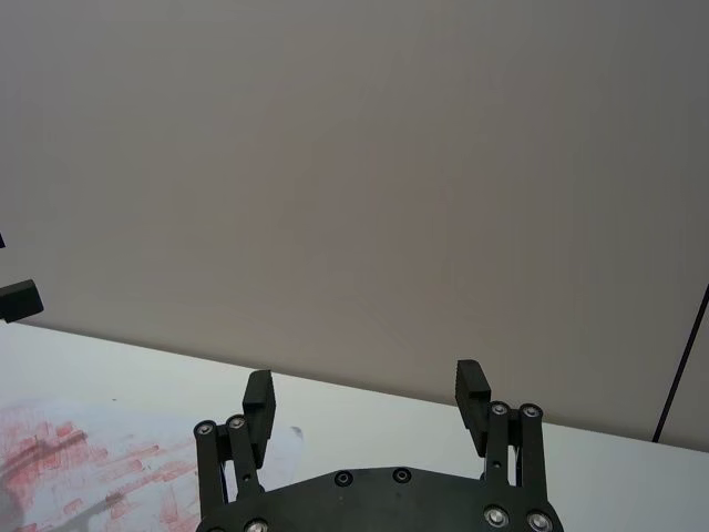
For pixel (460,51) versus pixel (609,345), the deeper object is pixel (609,345).
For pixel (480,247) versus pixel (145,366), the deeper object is pixel (145,366).
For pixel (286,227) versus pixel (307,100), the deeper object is pixel (286,227).
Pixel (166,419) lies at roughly 16.2 inches from the camera.
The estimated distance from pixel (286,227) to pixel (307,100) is 4.6 inches.
